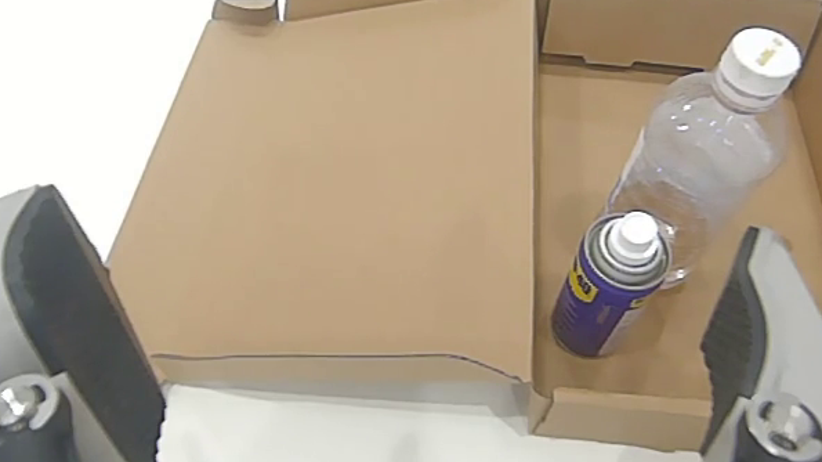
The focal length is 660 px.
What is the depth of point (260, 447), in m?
0.37
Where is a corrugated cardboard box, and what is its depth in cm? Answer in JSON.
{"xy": [375, 180], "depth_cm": 42.2}
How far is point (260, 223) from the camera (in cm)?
42.4
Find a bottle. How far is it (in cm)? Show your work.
Location: (713, 139)
Endpoints: (656, 106), (754, 186)
Apparent size = √((754 − 656)² + (186 − 106)²) = 127 px
True size ≈ 6.1 cm
Distance = focal length × true size / apparent size = 660 × 6.1 / 127 = 31.7 cm
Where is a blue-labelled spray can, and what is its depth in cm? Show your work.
Location: (620, 260)
Endpoints: (572, 264), (644, 300)
Apparent size = √((644 − 572)² + (300 − 264)²) = 80 px
True size ≈ 3.9 cm
Distance = focal length × true size / apparent size = 660 × 3.9 / 80 = 32.2 cm
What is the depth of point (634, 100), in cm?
51.1
